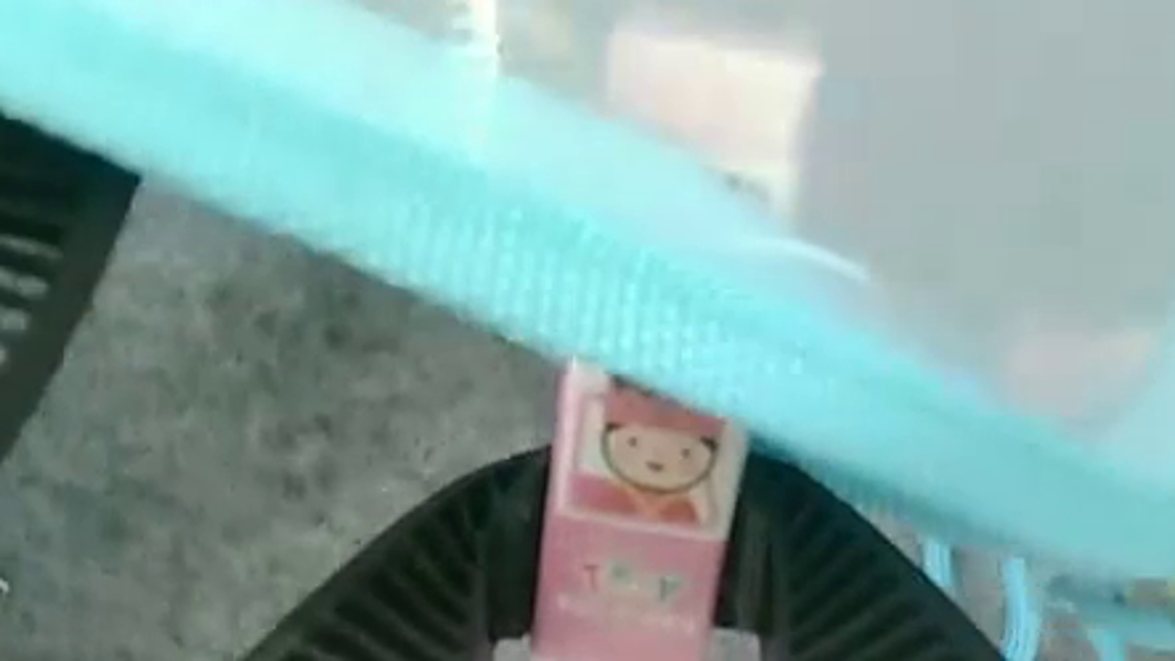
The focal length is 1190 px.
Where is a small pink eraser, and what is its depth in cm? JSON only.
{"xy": [643, 481], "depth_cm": 11.8}
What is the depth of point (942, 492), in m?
0.12
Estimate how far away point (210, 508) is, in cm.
22.7
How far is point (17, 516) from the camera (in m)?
0.23
